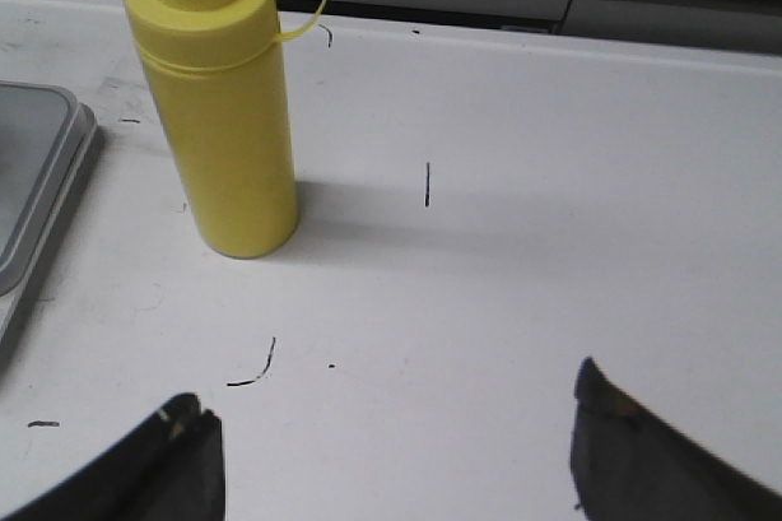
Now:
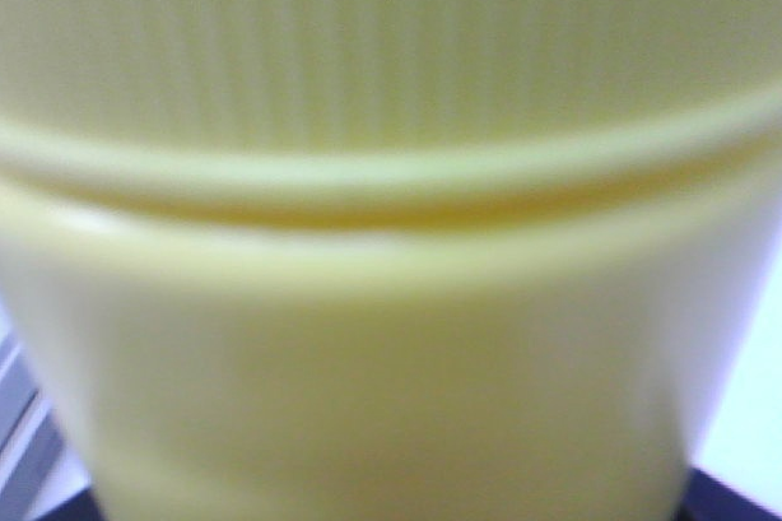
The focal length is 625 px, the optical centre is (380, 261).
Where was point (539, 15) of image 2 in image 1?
out of view
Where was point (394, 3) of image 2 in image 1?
out of view
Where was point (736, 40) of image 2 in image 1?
out of view
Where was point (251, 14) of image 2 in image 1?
out of view
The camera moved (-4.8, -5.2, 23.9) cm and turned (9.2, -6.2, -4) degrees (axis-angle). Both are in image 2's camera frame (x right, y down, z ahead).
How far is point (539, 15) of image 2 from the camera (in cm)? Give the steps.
In image 1: out of view, so can't triangulate
Depth by eye: about 14.7 cm
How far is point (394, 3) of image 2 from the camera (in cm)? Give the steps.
In image 1: out of view, so can't triangulate
Depth by eye: about 14.4 cm
